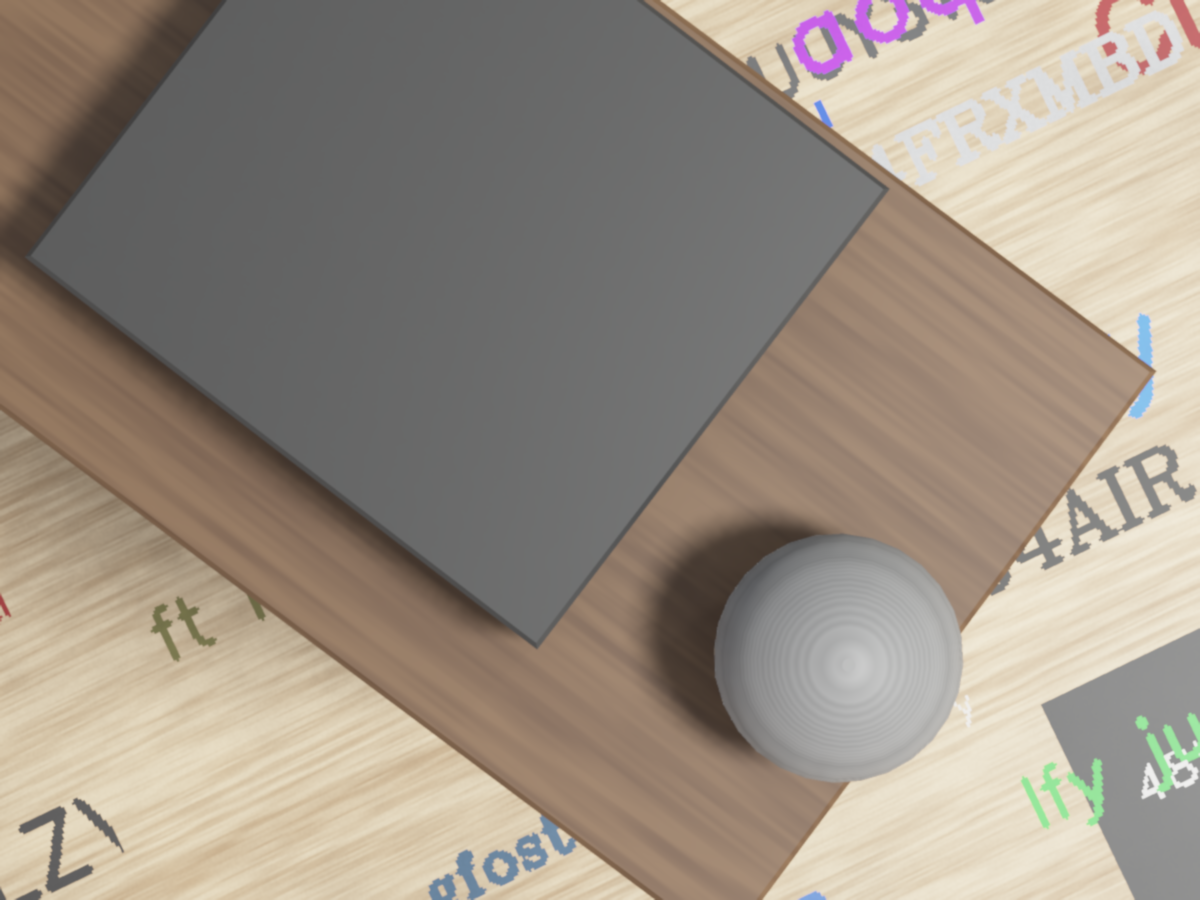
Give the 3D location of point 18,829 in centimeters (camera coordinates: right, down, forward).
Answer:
(-15.9, 10.4, 81.4)

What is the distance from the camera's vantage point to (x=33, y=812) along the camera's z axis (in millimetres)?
814

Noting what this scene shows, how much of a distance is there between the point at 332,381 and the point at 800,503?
0.083 m

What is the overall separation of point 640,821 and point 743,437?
0.218ft

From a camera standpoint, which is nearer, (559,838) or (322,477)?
(322,477)

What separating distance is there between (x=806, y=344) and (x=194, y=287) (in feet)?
0.336

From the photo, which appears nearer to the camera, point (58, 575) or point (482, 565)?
point (482, 565)

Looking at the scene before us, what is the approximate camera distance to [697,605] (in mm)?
497

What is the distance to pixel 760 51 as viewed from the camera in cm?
81.6

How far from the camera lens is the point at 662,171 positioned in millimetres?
472

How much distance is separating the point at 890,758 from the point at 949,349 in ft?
0.241

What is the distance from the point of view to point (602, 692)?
49.7 centimetres

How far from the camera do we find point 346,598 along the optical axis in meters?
0.497

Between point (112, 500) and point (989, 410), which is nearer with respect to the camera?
point (989, 410)

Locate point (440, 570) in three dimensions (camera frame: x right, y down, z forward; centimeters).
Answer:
(-2.5, 1.9, 47.1)

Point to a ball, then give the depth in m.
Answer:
[838,657], 0.457 m

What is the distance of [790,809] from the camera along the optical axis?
49.7 cm

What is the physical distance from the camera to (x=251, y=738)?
814 millimetres
